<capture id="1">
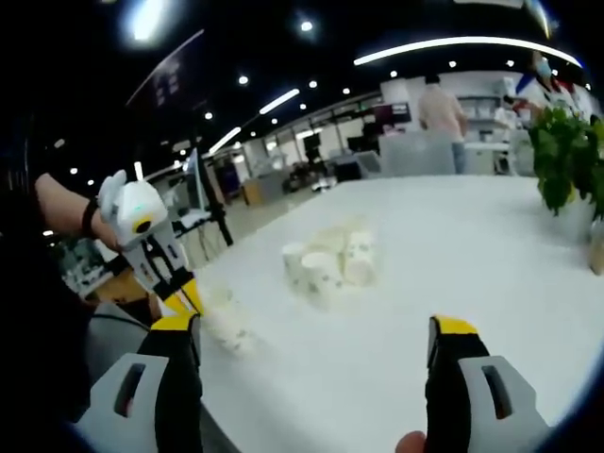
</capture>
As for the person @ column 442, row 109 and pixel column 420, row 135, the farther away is the person @ column 442, row 109.
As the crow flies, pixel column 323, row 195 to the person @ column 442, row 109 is 1.81 metres.
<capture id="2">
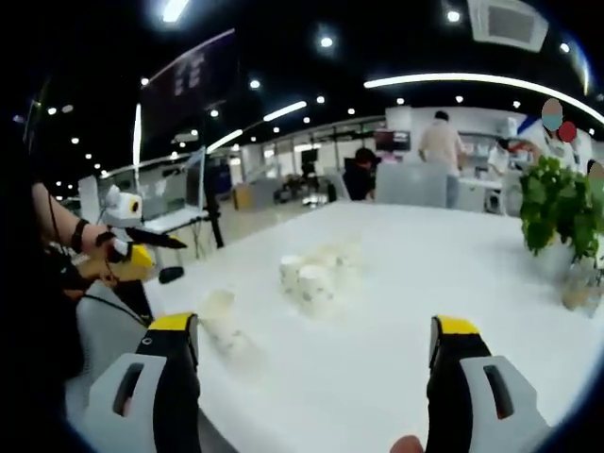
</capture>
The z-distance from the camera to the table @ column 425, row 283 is 0.38 metres.
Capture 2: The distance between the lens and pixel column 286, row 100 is 4.02 metres.
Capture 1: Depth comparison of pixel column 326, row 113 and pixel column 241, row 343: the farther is pixel column 326, row 113.
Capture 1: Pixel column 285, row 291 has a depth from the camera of 0.39 metres.
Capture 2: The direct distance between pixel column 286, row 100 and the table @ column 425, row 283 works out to 4.92 metres.
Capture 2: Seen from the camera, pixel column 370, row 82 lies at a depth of 2.79 metres.
